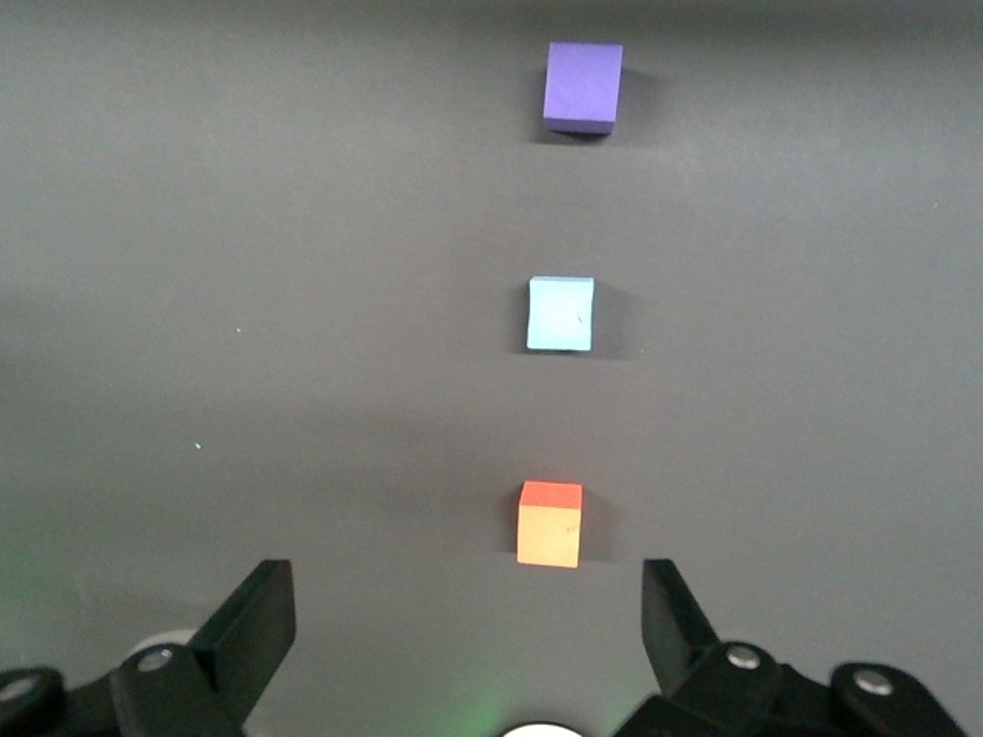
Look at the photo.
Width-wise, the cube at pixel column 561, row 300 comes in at 0.06 m.
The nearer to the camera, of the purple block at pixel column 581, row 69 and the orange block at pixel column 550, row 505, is the purple block.
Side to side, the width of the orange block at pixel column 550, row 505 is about 0.06 m.
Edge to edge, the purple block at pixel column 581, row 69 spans 0.06 m.
